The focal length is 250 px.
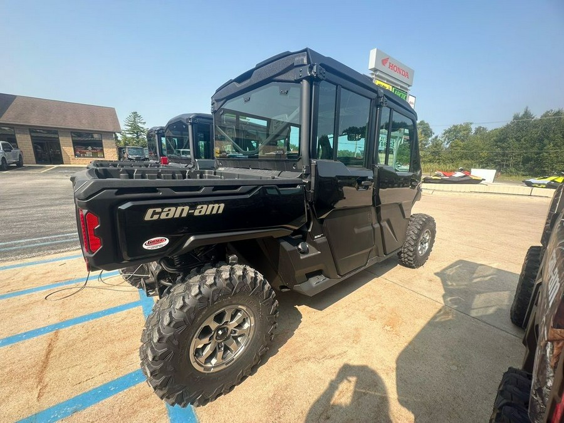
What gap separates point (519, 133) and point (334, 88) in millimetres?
61217

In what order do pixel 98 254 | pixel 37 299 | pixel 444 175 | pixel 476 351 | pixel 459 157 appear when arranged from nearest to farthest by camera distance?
1. pixel 98 254
2. pixel 476 351
3. pixel 37 299
4. pixel 444 175
5. pixel 459 157

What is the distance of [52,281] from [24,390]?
199cm

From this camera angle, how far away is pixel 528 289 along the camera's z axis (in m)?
2.60

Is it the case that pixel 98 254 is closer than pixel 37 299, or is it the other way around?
pixel 98 254

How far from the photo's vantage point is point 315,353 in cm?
229

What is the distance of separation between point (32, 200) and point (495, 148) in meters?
61.3

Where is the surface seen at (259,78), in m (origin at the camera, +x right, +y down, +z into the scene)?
(-0.23, -1.34, 2.49)

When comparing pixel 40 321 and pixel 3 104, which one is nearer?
pixel 40 321

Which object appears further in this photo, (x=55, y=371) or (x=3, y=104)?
(x=3, y=104)

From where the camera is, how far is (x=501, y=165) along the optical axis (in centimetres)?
4003

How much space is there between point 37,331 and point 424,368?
3702 mm

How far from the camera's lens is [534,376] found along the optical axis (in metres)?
0.99

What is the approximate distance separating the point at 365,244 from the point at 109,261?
103 inches

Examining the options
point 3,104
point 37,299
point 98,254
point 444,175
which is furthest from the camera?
point 3,104

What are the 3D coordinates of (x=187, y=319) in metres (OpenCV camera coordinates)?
(-0.63, 0.72, 1.65)

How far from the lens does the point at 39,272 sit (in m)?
3.62

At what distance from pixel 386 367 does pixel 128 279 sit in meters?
2.86

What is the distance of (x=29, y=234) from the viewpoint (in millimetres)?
5336

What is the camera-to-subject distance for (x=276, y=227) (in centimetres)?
215

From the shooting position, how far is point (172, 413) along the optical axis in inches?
68.2

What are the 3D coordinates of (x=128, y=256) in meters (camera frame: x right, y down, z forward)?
(-0.94, 0.28, 1.50)

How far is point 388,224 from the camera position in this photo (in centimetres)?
349
